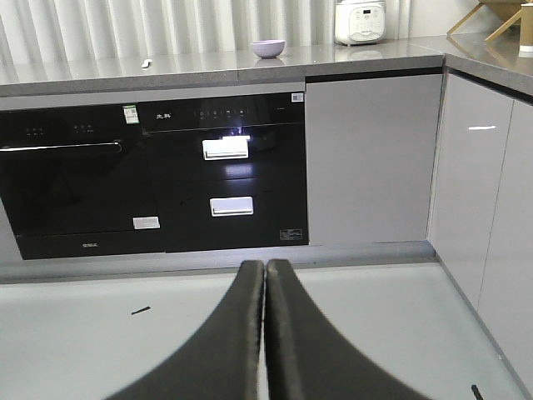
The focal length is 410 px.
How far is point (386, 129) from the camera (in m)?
1.462
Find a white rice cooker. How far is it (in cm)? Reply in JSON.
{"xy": [360, 18], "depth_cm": 169.5}
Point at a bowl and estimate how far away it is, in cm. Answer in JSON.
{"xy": [265, 49], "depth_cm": 153.5}
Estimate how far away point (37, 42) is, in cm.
200.9
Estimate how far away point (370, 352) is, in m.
1.277
